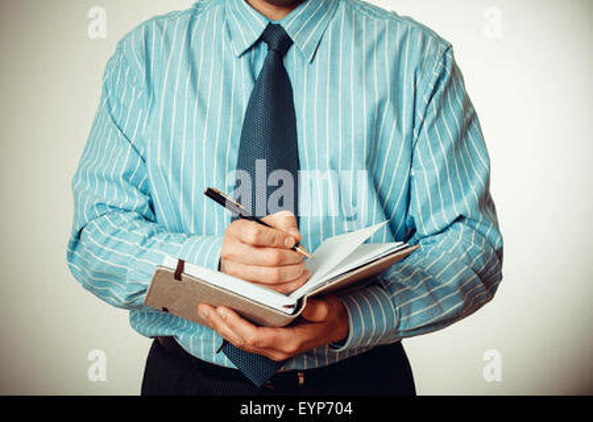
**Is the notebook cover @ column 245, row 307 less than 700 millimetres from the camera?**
no

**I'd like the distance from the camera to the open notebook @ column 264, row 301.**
97.4 centimetres

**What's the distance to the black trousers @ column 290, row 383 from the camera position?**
119.4 centimetres

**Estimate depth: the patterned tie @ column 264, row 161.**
119.6 centimetres

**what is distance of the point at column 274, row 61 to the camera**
125.5 centimetres

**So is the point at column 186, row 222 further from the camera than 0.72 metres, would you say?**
yes

